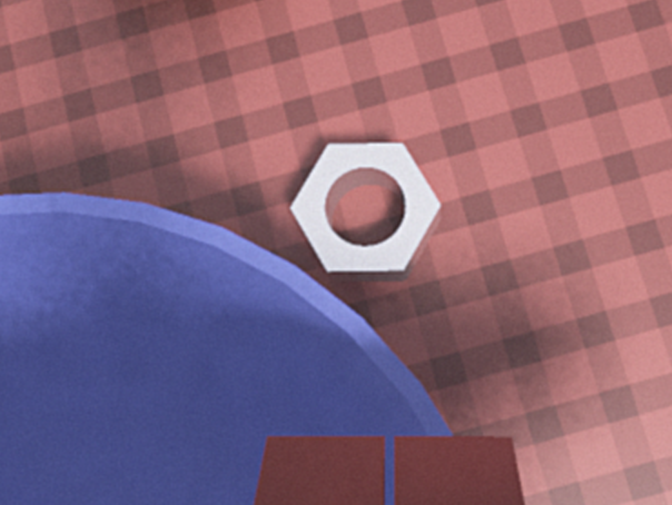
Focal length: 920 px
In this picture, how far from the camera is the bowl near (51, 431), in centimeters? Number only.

18.8

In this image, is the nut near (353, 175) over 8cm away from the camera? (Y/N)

Y.

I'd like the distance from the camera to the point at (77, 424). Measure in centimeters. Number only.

18.8

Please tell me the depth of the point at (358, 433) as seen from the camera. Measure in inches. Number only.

6.3

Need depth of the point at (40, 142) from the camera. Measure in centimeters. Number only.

20.7

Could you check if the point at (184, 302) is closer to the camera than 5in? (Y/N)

N.

